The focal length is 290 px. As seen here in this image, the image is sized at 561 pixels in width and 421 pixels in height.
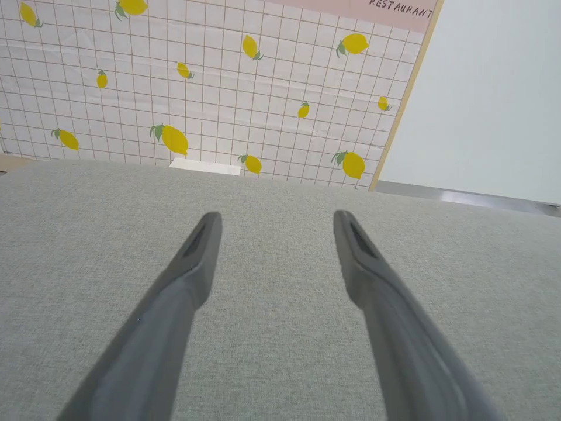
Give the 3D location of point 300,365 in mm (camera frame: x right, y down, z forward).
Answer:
(14, 105, 197)

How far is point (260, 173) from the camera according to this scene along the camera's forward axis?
952mm

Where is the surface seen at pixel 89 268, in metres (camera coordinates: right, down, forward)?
(-0.161, 0.049, 0.232)

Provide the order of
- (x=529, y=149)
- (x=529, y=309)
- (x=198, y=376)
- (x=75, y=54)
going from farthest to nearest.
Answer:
(x=529, y=149) → (x=75, y=54) → (x=529, y=309) → (x=198, y=376)

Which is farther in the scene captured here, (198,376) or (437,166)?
(437,166)

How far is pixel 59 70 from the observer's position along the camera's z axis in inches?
29.37

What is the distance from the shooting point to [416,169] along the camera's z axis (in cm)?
118.2

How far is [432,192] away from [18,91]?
4.992 ft

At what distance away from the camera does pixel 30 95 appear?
77.8cm

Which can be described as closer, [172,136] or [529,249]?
[529,249]

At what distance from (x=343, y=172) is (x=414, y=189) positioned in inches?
17.20

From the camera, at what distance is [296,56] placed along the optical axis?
0.771 meters

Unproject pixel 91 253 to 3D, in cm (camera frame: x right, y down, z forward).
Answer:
(-16.8, 3.8, 24.5)

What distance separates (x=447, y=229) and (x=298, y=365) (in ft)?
0.970

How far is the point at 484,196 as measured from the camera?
1.280 meters

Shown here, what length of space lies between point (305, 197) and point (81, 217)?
0.895 feet

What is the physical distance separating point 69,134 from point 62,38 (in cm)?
28.1

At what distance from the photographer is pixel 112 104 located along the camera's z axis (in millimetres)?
811

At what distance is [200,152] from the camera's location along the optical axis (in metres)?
0.912

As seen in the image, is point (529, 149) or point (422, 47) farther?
point (529, 149)

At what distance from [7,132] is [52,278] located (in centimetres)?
97.8

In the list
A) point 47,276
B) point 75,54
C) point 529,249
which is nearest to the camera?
point 47,276

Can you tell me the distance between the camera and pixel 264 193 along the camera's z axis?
0.388 meters
